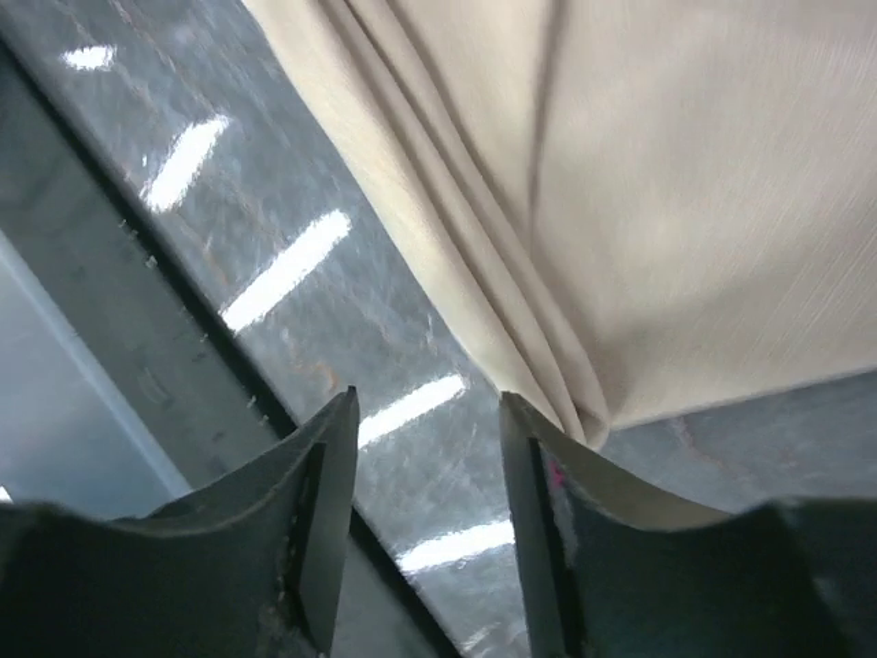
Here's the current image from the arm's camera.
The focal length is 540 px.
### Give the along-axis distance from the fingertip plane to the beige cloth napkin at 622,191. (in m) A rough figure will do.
0.05

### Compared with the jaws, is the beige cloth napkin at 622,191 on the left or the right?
right

